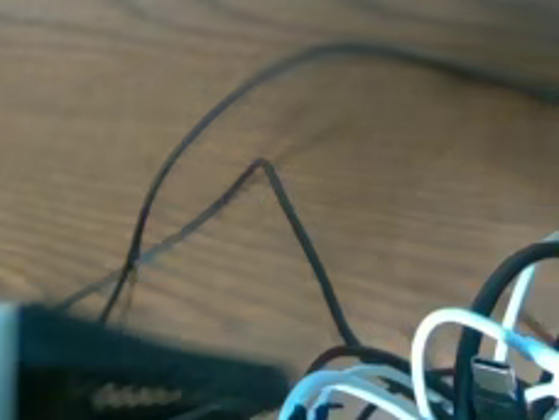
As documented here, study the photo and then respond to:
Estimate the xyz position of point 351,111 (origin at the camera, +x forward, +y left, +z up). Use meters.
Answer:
(0.531, -0.047, 0.065)

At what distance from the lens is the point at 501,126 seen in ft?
1.596

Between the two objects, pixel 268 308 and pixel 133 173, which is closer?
pixel 268 308

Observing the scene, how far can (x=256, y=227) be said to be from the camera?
54.6cm

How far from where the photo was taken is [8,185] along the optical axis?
65.1 centimetres

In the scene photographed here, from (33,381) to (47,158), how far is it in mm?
451

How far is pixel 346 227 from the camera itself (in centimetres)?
51.7

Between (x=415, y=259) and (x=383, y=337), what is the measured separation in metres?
0.052

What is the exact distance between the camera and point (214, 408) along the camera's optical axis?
23.6cm

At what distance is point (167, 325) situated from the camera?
56.1cm

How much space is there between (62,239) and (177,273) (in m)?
0.111

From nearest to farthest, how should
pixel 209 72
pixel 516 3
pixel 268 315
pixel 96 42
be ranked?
pixel 516 3, pixel 268 315, pixel 209 72, pixel 96 42

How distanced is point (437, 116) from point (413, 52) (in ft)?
0.156

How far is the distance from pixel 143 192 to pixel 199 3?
14.9cm

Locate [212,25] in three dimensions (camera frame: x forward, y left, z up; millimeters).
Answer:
(592, 51, 137)

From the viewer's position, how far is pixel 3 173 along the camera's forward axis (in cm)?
65.7

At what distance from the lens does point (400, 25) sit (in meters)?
0.526

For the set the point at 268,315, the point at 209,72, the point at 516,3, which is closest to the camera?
the point at 516,3

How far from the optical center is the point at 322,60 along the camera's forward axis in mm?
547

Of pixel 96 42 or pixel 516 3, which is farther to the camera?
pixel 96 42

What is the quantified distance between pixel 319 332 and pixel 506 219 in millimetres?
136

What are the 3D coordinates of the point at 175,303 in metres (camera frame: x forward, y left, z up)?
(0.562, 0.074, -0.066)
